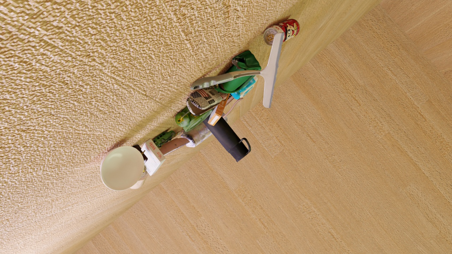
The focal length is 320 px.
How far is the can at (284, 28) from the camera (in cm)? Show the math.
Edge pixels: (263, 39), (299, 25)
Physical size across the view ~ 11.0 cm
Size in pixels = sqrt((299 - 263)**2 + (39 - 25)**2) = 39 px
Distance = focal length * physical size / size in pixels = 320 * 11.0 / 39 = 90.3 cm
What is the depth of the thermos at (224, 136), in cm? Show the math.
Edge pixels: (207, 118), (244, 157)
Physical size across the view ~ 19.1 cm
Size in pixels = sqrt((244 - 207)**2 + (157 - 118)**2) = 54 px
Distance = focal length * physical size / size in pixels = 320 * 19.1 / 54 = 113.2 cm
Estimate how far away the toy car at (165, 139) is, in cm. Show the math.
Edge pixels: (154, 144), (174, 131)
Physical size across the view ~ 8.0 cm
Size in pixels = sqrt((174 - 154)**2 + (144 - 131)**2) = 24 px
Distance = focal length * physical size / size in pixels = 320 * 8.0 / 24 = 106.7 cm
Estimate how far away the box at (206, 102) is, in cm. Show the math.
Edge pixels: (192, 113), (226, 93)
Physical size across the view ~ 11.8 cm
Size in pixels = sqrt((226 - 192)**2 + (113 - 93)**2) = 39 px
Distance = focal length * physical size / size in pixels = 320 * 11.8 / 39 = 96.8 cm
